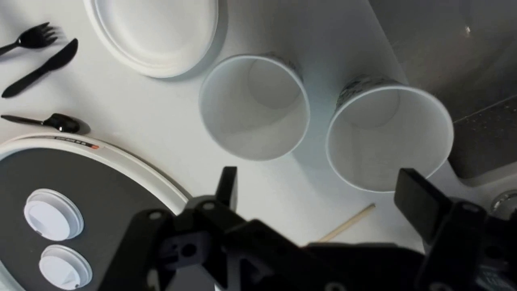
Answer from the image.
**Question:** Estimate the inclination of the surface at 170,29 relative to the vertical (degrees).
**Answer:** about 88°

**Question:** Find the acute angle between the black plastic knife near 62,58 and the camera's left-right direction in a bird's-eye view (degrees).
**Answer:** about 28°

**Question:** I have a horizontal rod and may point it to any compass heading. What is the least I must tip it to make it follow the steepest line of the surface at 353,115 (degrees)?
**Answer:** about 4°

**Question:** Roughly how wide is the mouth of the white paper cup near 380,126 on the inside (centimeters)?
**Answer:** about 8.2 cm

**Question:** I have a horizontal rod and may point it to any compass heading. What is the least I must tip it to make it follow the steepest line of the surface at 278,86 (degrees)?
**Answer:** about 1°

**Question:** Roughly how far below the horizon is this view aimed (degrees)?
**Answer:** about 62°

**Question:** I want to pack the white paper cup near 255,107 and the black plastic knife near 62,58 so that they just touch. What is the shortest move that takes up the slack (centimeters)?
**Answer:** about 20.5 cm

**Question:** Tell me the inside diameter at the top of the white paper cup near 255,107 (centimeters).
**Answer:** about 8.1 cm

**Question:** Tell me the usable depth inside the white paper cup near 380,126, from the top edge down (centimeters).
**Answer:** about 11.2 cm

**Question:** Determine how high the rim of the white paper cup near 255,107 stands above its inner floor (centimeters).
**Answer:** about 10.7 cm

